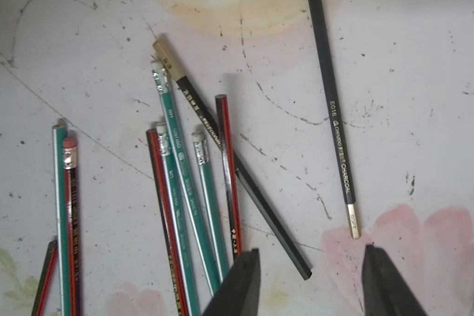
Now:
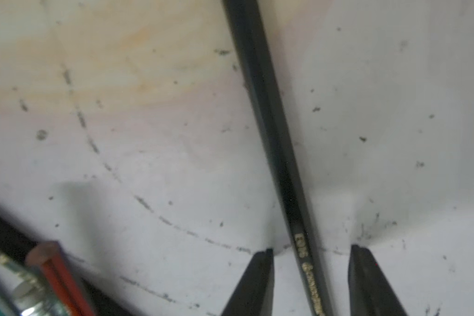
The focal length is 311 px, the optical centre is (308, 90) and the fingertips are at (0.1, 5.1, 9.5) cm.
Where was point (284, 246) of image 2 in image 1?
[324, 119]
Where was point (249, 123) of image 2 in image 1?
[312, 44]
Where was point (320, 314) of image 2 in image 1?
[342, 160]
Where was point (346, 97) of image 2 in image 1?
[354, 33]
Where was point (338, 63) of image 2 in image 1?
[351, 16]
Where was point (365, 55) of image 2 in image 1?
[362, 13]
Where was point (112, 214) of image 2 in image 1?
[244, 93]
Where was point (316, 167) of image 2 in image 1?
[341, 69]
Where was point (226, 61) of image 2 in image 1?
[304, 15]
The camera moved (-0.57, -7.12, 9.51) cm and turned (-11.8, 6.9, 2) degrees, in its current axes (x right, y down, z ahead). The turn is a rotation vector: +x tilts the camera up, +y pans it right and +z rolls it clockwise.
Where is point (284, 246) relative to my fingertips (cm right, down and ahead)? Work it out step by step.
In image 1: (324, 119)
Lens distortion: small
With the camera's turn undone = (324, 119) rotated by (11.8, -6.9, -2) degrees = (286, 55)
Disparity in y = 55 − 246 = -191 px
Pixels from centre = 55 − 90 = -35 px
Depth = (focal length × move down − pixels from centre × move ahead) ÷ disparity = (311 × (-7.12) − (-35) × 9.51) ÷ (-191) = (-2214.32 − (-332.85)) ÷ (-191) = -1881.47 ÷ (-191) = 9.9 cm
Right of the camera ≈ -0.7 cm
Down from the camera ≈ 4.6 cm
Offset = (right, down, depth) − fingertips = (-0.7, 4.6, 9.9) − (0.1, 5.1, 9.5) = (-0.8, -0.5, 0.4) cm
Between the fingers? yes
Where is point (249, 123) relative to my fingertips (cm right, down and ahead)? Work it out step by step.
In image 1: (312, 44)
Lens distortion: small, but non-square pixels can throw off triangulation
Depth by eye ≈ 8.3 cm
Right of the camera = (x − centre x) × depth ÷ focal length = (249 − 308) × 8.3 ÷ 311 = -1.6 cm
Down from the camera = (y − centre y) × depth ÷ focal length = (123 − 90) × 8.3 ÷ 311 = 0.9 cm
Offset = (right, down, depth) − fingertips = (-1.6, 0.9, 8.3) − (0.1, 5.1, 9.5) = (-1.7, -4.2, -1.2) cm
Between the fingers? no
